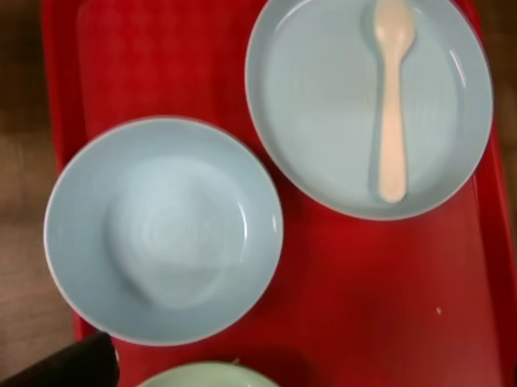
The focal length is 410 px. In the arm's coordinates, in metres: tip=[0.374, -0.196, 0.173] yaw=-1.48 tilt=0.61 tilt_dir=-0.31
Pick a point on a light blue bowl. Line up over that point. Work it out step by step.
Light blue bowl: pixel (164, 214)
Spot straight below the gripper: (252, 291)
Error right in the picture ~ -0.051 m
Error up in the picture ~ 0.045 m
Picture right, in the arm's axes = (cos(yaw), sin(yaw)) = (cos(-1.48), sin(-1.48)) = (0.091, -0.996)
Picture up, in the arm's axes = (-sin(yaw), cos(yaw)) = (0.996, 0.091)
Move = error right * picture right + error up * picture up = -0.051 * (0.091, -0.996) + 0.045 * (0.996, 0.091) = (0.040, 0.055) m
Goal = tip + move = (0.374, -0.196) + (0.040, 0.055) = (0.414, -0.141) m
Distance to move = sqrt(0.040**2 + 0.055**2) = 0.068 m
Lined up before moving (within 0.02 m)? 0.068 >= 0.02, so no
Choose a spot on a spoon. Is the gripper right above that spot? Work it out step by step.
Spoon: pixel (394, 27)
Spot straight below the gripper: (252, 291)
Error right in the picture ~ 0.103 m
Error up in the picture ~ 0.187 m
Picture right, in the arm's axes = (cos(yaw), sin(yaw)) = (cos(-1.48), sin(-1.48)) = (0.091, -0.996)
Picture up, in the arm's axes = (-sin(yaw), cos(yaw)) = (0.996, 0.091)
Move = error right * picture right + error up * picture up = 0.103 * (0.091, -0.996) + 0.187 * (0.996, 0.091) = (0.196, -0.086) m
Goal = tip + move = (0.374, -0.196) + (0.196, -0.086) = (0.570, -0.282) m
Distance to move = sqrt(0.196**2 + (-0.086)**2) = 0.214 m
Lined up (within 0.02 m)? 0.214 >= 0.02, so no
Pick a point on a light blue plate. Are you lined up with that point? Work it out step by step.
Light blue plate: pixel (312, 64)
Spot straight below the gripper: (252, 291)
Error right in the picture ~ 0.043 m
Error up in the picture ~ 0.154 m
Picture right, in the arm's axes = (cos(yaw), sin(yaw)) = (cos(-1.48), sin(-1.48)) = (0.091, -0.996)
Picture up, in the arm's axes = (-sin(yaw), cos(yaw)) = (0.996, 0.091)
Move = error right * picture right + error up * picture up = 0.043 * (0.091, -0.996) + 0.154 * (0.996, 0.091) = (0.157, -0.029) m
Goal = tip + move = (0.374, -0.196) + (0.157, -0.029) = (0.531, -0.225) m
Distance to move = sqrt(0.157**2 + (-0.029)**2) = 0.160 m
Lined up (within 0.02 m)? 0.160 >= 0.02, so no
